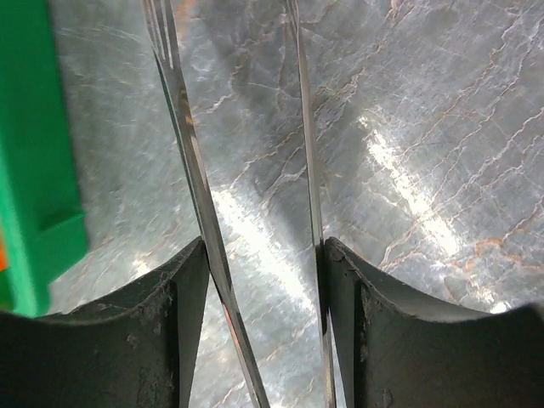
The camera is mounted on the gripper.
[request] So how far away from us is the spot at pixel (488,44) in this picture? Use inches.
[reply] 6.2 in
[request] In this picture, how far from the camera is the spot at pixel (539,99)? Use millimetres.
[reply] 160 mm
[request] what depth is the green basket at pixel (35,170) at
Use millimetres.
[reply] 170 mm
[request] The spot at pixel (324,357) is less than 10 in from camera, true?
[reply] yes
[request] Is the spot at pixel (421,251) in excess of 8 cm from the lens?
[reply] yes
